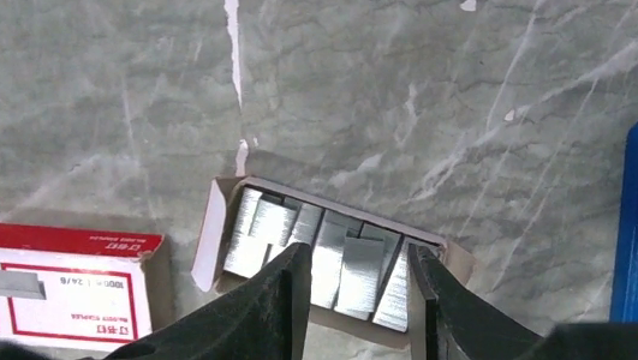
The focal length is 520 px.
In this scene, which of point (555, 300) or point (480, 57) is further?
point (555, 300)

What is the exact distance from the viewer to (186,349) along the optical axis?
0.080 metres

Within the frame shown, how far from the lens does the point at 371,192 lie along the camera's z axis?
0.559 feet

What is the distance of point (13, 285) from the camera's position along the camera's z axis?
0.179 meters

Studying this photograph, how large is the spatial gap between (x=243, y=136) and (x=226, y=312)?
8.2 centimetres

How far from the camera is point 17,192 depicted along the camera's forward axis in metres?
0.187

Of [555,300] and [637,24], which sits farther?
[555,300]

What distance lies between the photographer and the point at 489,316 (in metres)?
0.088

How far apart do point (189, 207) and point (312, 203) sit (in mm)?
43

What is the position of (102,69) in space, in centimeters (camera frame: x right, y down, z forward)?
(-6.6, -3.4, 17.0)

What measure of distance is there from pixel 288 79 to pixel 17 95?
87mm

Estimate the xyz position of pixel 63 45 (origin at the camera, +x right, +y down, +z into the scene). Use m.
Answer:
(-0.077, -0.041, 0.169)

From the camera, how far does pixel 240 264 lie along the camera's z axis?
17.5 centimetres

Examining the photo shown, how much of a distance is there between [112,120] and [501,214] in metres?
0.129

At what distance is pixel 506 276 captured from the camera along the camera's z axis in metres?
0.173

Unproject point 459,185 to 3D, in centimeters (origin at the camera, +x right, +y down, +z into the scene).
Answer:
(4.6, 0.2, 16.6)

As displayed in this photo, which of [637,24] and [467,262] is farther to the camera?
[467,262]

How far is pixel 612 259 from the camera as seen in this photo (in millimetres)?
166

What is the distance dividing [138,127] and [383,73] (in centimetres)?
8.0

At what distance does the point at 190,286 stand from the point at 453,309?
0.121 meters

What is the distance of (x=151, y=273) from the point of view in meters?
0.175
